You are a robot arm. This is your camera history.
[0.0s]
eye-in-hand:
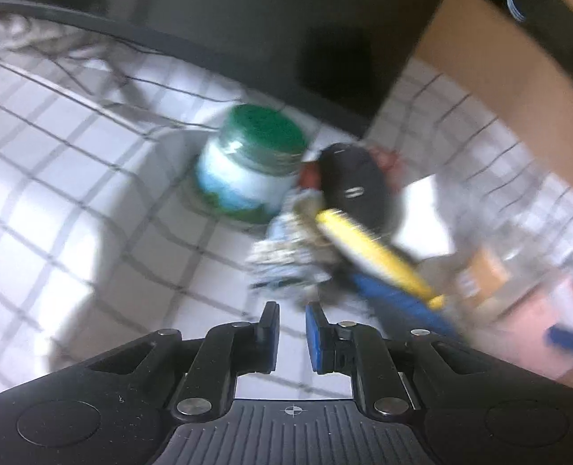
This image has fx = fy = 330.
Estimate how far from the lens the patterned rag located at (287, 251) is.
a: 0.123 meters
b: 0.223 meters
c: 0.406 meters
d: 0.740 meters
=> b
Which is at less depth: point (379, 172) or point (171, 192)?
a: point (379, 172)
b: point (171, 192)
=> b
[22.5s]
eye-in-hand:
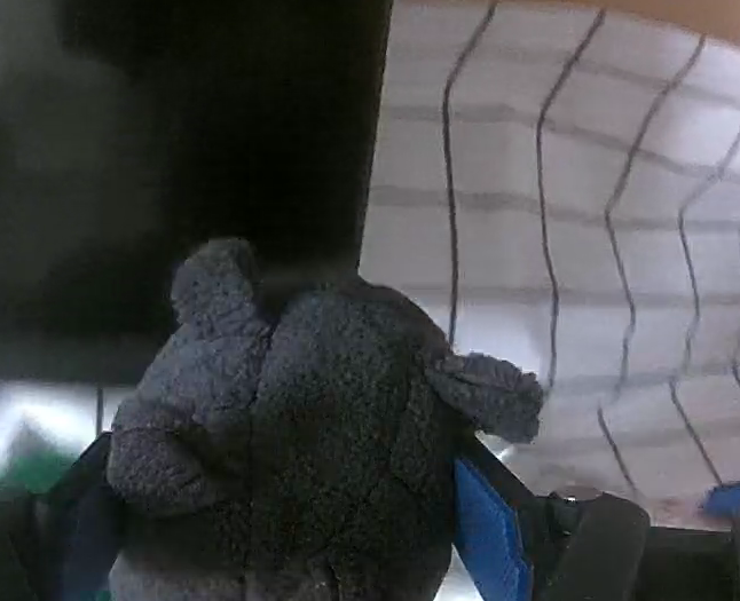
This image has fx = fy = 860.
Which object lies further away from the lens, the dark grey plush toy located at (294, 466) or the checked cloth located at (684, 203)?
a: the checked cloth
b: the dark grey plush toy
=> a
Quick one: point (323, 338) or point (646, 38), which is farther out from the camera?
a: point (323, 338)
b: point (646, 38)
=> b
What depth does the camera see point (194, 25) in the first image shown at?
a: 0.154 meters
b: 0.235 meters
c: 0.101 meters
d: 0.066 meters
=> b
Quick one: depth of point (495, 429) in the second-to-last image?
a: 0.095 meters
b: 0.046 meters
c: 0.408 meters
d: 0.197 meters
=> b
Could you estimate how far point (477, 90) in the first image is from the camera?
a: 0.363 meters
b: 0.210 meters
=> a
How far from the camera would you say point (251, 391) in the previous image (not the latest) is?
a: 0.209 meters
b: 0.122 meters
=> a
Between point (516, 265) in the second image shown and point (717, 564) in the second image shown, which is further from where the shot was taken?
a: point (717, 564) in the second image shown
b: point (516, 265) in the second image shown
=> b
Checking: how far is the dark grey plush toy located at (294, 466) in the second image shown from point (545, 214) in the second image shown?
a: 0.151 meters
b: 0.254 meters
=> b
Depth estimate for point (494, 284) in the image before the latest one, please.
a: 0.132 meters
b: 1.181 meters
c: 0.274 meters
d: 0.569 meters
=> c
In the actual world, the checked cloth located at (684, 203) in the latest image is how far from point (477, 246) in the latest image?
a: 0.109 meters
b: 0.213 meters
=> a
